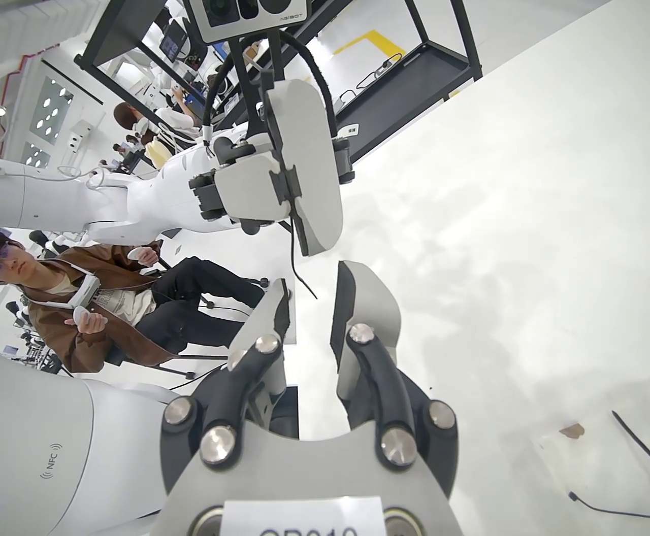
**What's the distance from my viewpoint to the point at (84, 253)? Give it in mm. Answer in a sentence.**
The range from the camera to the point at (84, 253) is 919 mm.

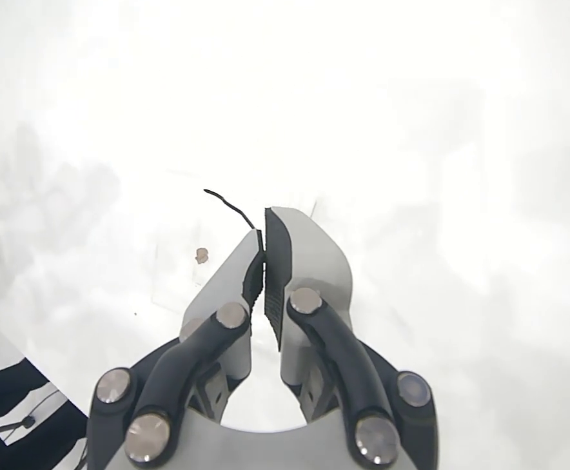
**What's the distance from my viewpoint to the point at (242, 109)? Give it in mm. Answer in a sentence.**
The range from the camera to the point at (242, 109) is 219 mm.

